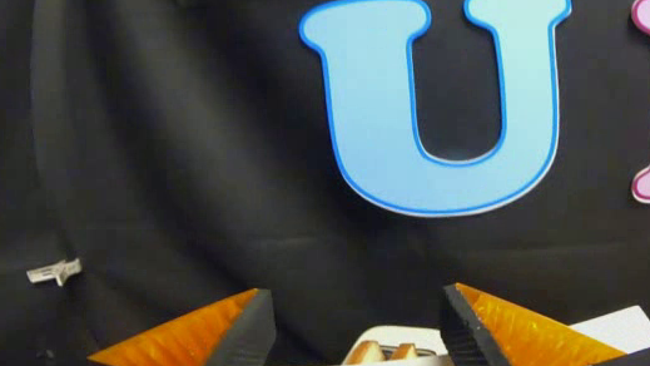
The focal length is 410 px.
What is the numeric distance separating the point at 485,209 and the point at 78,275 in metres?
0.659

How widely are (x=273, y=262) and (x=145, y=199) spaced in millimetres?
224

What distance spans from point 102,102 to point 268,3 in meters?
0.321

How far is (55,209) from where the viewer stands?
571mm

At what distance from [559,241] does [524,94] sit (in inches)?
8.24

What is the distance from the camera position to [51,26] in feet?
1.681

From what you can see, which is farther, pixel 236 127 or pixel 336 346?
pixel 336 346

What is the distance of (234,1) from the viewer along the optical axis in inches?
18.48

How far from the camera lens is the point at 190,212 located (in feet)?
1.853

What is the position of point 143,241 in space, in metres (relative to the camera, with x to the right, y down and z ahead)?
(-0.289, 0.118, 0.595)

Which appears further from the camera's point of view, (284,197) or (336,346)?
(336,346)

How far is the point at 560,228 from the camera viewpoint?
1.388 ft

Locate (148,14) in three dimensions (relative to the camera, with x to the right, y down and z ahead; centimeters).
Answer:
(-26.7, -26.7, 49.9)

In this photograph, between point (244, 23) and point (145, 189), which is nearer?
point (244, 23)

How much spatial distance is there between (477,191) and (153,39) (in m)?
0.495

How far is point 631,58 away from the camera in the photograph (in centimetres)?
33.7

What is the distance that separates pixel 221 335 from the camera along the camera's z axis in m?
0.121

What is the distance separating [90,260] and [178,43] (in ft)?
1.440

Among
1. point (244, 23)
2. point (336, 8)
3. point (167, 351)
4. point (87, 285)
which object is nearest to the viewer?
point (167, 351)

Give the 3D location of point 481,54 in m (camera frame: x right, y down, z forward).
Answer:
(0.175, -0.156, 0.397)

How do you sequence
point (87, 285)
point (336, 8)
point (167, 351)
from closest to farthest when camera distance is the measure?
1. point (167, 351)
2. point (336, 8)
3. point (87, 285)

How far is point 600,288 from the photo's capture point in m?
0.425

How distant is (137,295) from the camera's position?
61.4 centimetres
